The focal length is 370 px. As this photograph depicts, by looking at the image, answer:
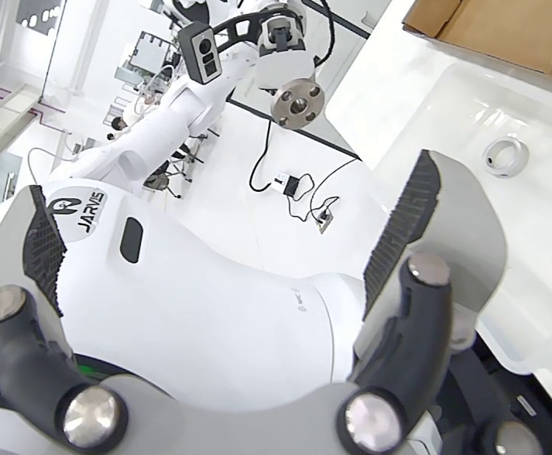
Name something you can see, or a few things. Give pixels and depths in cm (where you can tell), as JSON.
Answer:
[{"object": "ring", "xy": [505, 155]}, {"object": "held bushing", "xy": [301, 101], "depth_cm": 36.4}]

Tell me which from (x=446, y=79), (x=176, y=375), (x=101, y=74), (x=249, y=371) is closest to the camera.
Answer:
(x=176, y=375)

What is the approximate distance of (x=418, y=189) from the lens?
0.315 feet

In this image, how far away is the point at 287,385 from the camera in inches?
16.74

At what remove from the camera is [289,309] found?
0.484 m

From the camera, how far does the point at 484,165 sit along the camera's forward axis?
484 millimetres

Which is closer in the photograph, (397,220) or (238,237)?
(397,220)

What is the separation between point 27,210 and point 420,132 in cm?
51.0

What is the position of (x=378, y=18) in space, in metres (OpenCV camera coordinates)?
(0.288, -0.590, 1.010)

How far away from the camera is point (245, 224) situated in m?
3.042

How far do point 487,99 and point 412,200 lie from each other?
0.512 m

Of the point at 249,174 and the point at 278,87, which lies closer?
the point at 278,87

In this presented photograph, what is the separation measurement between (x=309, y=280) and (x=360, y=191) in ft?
4.514

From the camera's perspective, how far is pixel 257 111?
1.136 m

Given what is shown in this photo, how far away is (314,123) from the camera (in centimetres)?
119.1

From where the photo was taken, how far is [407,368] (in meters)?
0.069

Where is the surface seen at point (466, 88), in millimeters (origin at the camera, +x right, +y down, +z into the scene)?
(246, -179, 482)

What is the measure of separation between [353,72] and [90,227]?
2.323ft
